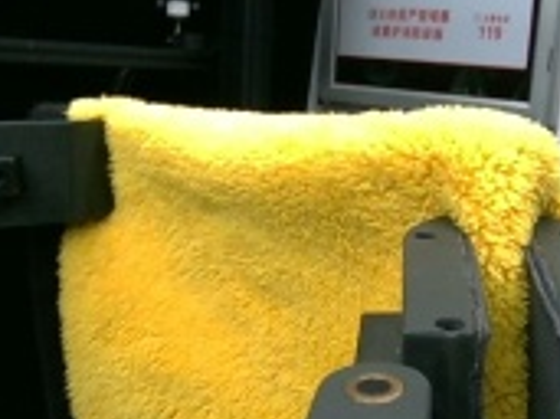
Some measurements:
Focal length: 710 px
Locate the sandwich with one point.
Not visible
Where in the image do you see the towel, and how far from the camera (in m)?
(276, 312), 0.147 m
